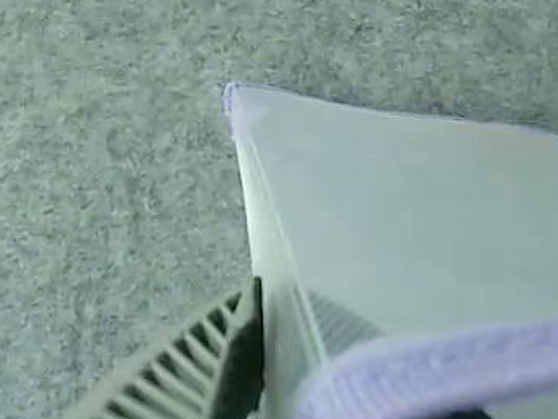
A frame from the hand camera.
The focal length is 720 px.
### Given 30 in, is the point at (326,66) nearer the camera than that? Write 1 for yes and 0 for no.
1

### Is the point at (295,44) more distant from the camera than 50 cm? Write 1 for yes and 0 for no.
0

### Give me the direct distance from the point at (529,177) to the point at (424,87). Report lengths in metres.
0.064 m.

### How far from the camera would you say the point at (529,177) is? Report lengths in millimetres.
267 mm.

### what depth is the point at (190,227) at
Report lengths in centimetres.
29.4 cm.

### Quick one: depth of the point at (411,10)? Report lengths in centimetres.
31.8 cm.

